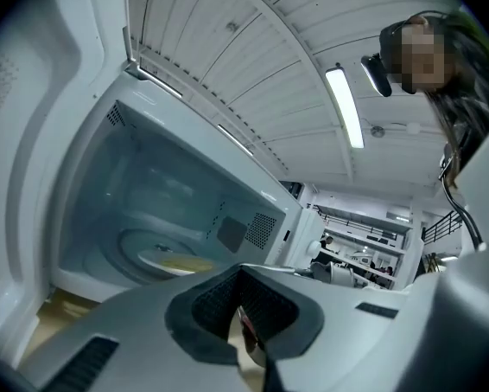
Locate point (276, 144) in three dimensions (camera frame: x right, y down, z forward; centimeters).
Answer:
(81.5, -131.2, 315.1)

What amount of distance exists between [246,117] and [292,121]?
103.4 centimetres

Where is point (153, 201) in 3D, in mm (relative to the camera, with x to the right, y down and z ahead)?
(-247, 14, 309)

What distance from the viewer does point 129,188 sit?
0.266m

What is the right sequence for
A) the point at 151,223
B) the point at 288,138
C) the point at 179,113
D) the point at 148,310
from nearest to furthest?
the point at 148,310, the point at 179,113, the point at 151,223, the point at 288,138

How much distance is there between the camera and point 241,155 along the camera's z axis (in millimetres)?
164

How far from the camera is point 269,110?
223.5cm

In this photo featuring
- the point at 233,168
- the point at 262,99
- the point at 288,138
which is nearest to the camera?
the point at 233,168

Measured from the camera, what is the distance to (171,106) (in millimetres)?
107

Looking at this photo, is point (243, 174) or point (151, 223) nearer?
point (243, 174)

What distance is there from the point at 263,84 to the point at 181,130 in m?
2.400

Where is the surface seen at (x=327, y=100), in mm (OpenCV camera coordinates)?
(1088, -1270, 1369)

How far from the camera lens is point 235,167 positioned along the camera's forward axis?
6.41 inches

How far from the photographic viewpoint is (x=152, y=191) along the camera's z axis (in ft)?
0.994

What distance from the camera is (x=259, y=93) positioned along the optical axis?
1955 mm

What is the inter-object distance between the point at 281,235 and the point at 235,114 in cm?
315.9

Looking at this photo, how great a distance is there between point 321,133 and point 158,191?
9.048 feet

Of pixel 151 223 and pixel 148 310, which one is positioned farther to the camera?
pixel 151 223

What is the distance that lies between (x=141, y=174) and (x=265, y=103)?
2555mm

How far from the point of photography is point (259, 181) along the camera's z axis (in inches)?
7.45

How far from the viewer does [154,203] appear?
12.31 inches

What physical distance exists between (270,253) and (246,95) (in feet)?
8.878

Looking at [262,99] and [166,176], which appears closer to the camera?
[166,176]
